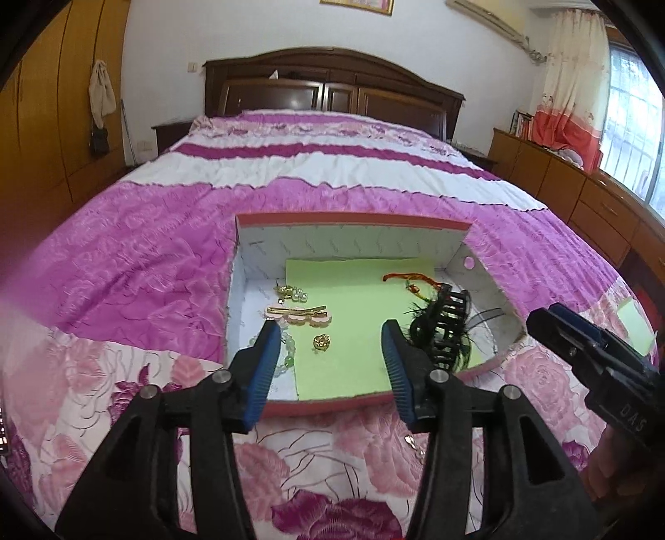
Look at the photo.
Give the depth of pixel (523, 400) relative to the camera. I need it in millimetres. The camera is 54 mm from pixel (523, 400).
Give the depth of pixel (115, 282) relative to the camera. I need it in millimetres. The camera is 232 mm from pixel (115, 282).
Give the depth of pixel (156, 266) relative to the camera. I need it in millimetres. The camera is 262 mm from pixel (156, 266).
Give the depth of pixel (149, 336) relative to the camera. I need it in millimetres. The camera is 198 mm from pixel (149, 336).
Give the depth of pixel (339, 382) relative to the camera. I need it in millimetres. The camera is 198 mm from pixel (339, 382).
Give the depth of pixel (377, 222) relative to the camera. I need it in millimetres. The camera is 259 mm from pixel (377, 222).
